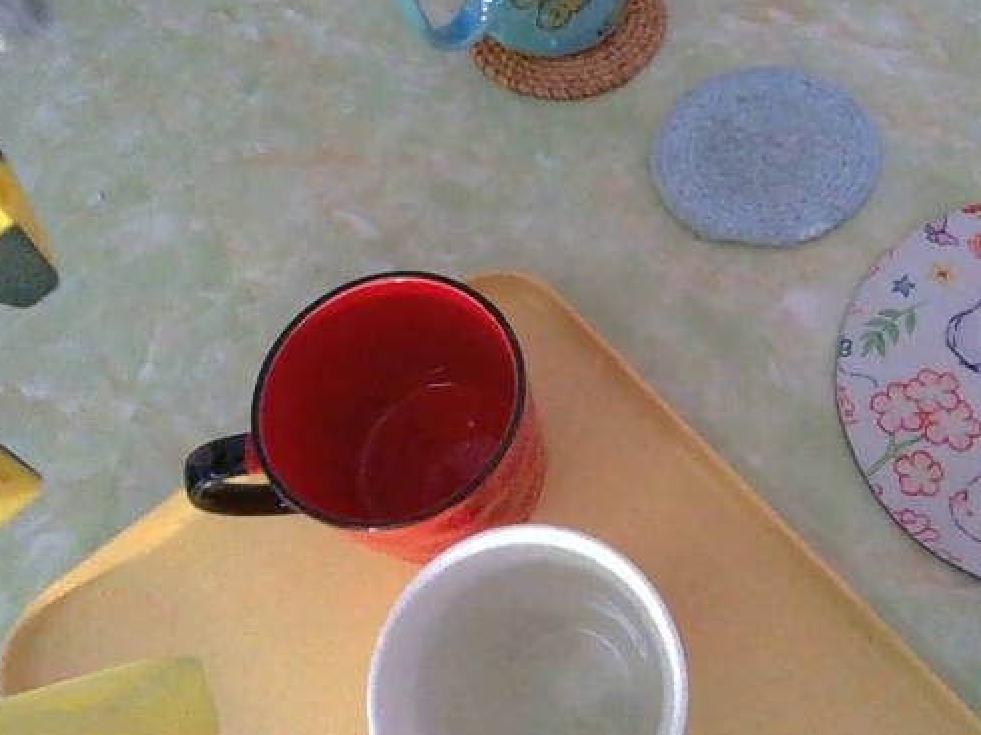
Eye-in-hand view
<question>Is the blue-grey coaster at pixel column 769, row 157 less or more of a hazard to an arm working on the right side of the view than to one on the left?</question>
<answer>more</answer>
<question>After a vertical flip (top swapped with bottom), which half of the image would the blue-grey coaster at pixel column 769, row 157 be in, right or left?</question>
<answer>right</answer>
